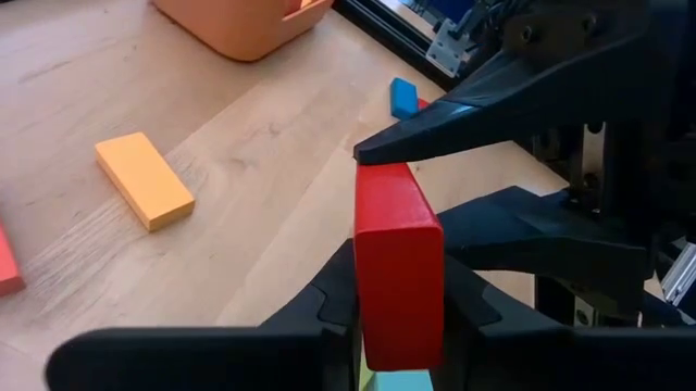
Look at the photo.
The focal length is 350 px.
**Estimate how far from the lens the red rectangular block seen at (399, 261) is. Give it in cm.**
Close to 6.4 cm.

**Order point (472, 267) and point (250, 183) by distance to the camera: which is closest?**
Closer: point (472, 267)

**Is it point (374, 362) or point (386, 68) that's farther from the camera?**
Point (386, 68) is the more distant one.

**whats closer to the camera point (298, 23) or point (552, 160)**
Should be point (552, 160).

